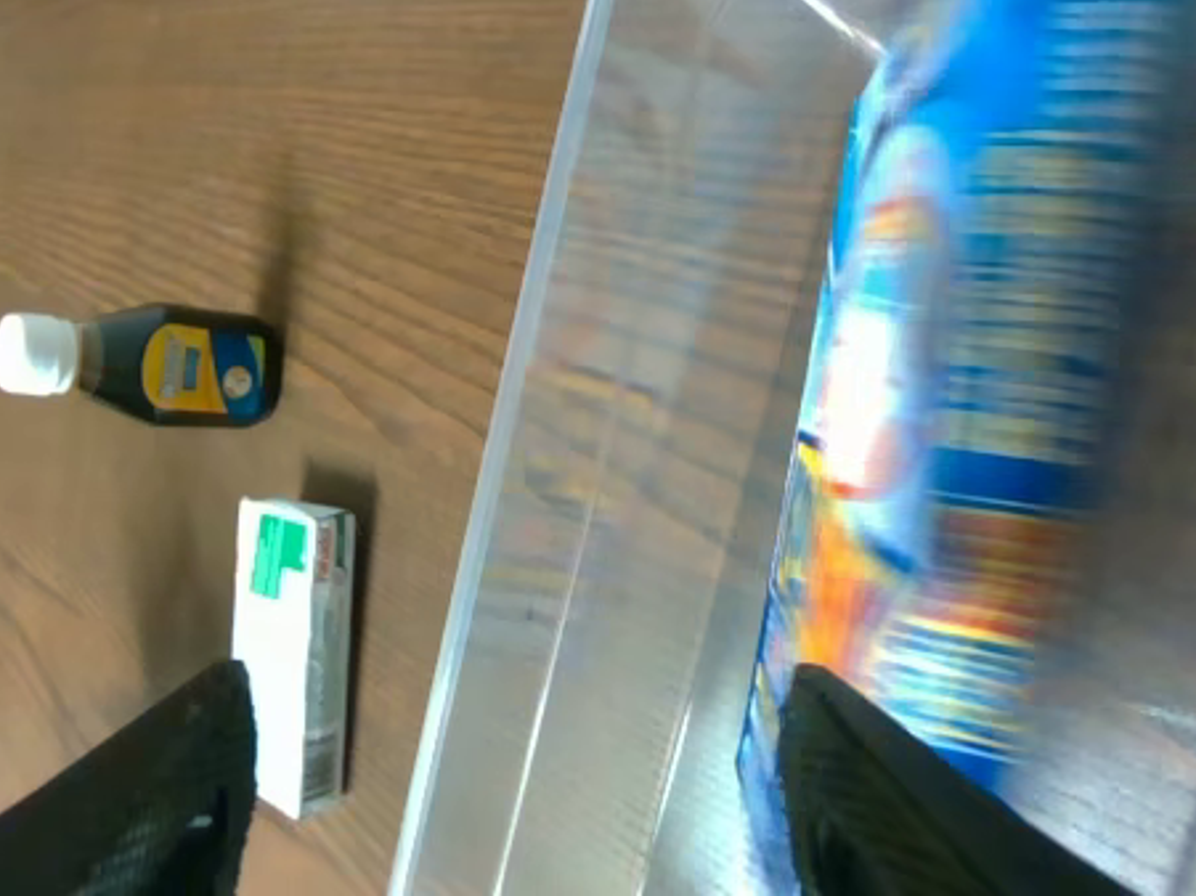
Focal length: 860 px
<question>Can the hand, opened 3 inches, get around the box seen at <293, 534>?
[A] Yes [B] No</question>
<answer>A</answer>
<question>For this image, determine the depth of the white cap.
[A] 12.6 inches [B] 48.2 inches [C] 24.6 inches [D] 6.4 inches</question>
<answer>A</answer>
<question>Measure how far the box seen at <293, 534> and the white cap seen at <33, 337> are from each other.
[A] 4.8 inches [B] 22.7 inches [C] 10.4 inches</question>
<answer>A</answer>
<question>Can you estimate how long the box seen at <293, 534> is?
[A] 4.8 inches [B] 9.0 inches [C] 32.5 inches [D] 17.1 inches</question>
<answer>A</answer>
